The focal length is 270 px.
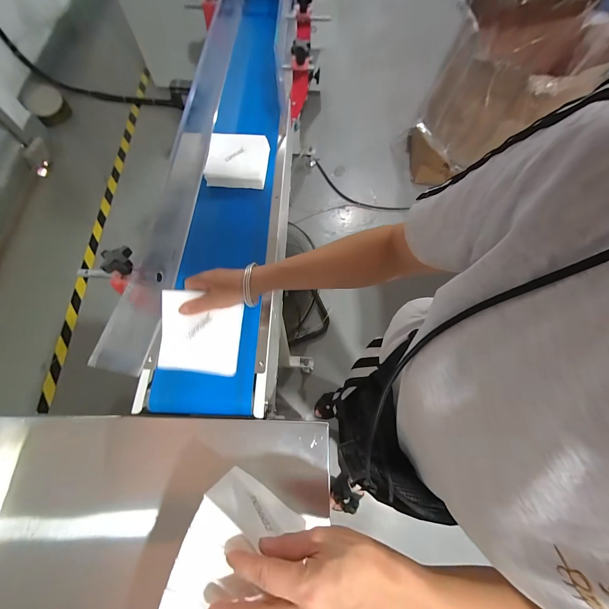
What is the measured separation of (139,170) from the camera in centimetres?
165.3

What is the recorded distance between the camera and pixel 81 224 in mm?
1569

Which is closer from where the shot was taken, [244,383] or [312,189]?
[244,383]

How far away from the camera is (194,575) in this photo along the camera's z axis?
0.251 m

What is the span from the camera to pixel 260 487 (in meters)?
0.359

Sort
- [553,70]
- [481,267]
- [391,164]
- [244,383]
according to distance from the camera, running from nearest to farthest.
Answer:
1. [481,267]
2. [244,383]
3. [553,70]
4. [391,164]

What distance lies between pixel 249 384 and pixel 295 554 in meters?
0.219

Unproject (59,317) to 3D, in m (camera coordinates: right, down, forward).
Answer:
(-1.270, 0.067, 1.423)

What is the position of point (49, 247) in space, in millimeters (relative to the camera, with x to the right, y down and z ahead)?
(-1327, -299, 1430)

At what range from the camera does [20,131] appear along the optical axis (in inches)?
62.61

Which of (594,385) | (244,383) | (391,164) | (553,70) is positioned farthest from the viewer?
(391,164)

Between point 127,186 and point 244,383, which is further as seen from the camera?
point 127,186

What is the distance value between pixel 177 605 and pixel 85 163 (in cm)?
246.8

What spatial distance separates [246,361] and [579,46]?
78.08 inches

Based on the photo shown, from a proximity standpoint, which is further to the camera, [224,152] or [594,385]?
[224,152]

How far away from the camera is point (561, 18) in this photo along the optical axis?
1200 mm

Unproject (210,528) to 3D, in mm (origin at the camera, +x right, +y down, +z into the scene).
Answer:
(-90, 214, 262)

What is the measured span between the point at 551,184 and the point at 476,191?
63mm

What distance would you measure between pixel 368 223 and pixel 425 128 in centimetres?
53.7

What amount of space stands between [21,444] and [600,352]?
2.384 ft

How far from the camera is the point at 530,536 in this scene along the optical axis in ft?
0.563

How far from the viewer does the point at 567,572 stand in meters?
0.156

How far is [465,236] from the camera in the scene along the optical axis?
228mm
